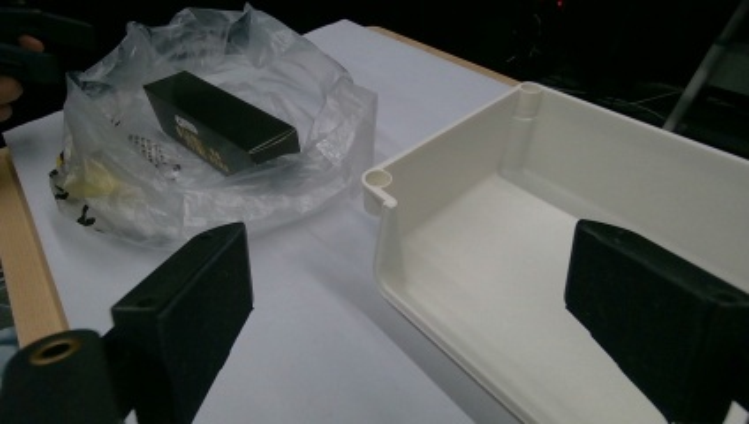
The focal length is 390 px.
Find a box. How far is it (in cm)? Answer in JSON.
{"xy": [219, 122], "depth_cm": 33.0}
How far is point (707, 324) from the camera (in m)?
0.061
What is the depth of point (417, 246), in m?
0.299
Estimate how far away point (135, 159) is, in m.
0.273
